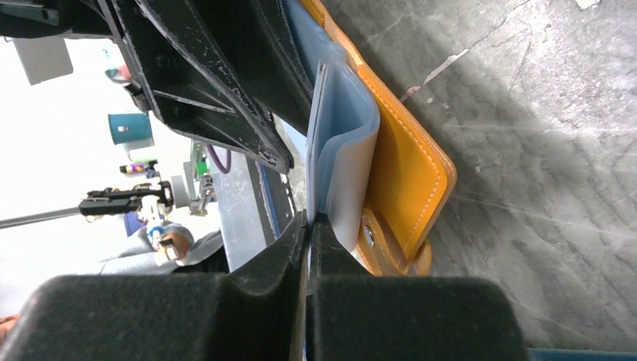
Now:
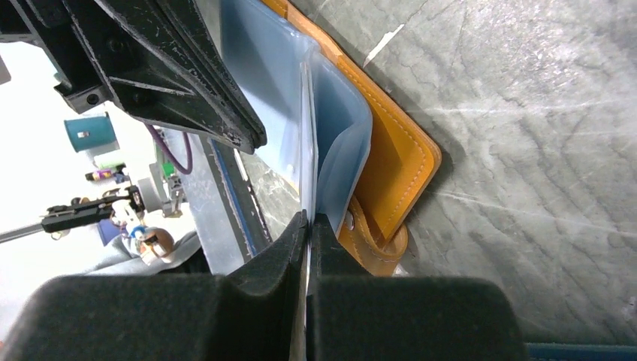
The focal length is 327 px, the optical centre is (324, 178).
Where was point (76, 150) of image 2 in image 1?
[115, 142]
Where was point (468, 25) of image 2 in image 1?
[531, 54]
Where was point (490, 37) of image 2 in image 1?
[552, 65]
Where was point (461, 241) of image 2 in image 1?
[504, 248]
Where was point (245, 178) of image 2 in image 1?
[284, 181]
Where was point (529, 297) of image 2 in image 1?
[568, 304]
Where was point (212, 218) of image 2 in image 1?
[241, 218]
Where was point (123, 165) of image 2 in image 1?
[155, 162]
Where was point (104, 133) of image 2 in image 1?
[142, 129]
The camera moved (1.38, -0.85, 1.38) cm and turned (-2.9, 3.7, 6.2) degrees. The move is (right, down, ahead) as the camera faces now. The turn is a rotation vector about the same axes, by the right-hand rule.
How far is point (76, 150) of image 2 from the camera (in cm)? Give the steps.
In image 1: (115, 142)
Lens distortion: small
Corrected for the turn = (115, 142) rotated by (2.9, -3.7, -6.2) degrees = (79, 148)
Parallax in x = 79 - 76 = 3 px, too small to triangulate
Depth by eye: about 236.2 cm
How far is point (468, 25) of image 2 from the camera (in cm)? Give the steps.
In image 1: (531, 54)
Lens distortion: small
Corrected for the turn = (531, 54) rotated by (2.9, -3.7, -6.2) degrees = (492, 19)
Parallax in x = 492 - 468 = 24 px
Pixels from centre = 492 - 324 = 168 px
Depth = (focal length * move right - pixels from centre * move ahead) / parallax = (327 * 1.38 - 168 * 1.38) / 24 = (451.26 - 231.84) / 24 = 219.42 / 24 = 9.1 cm
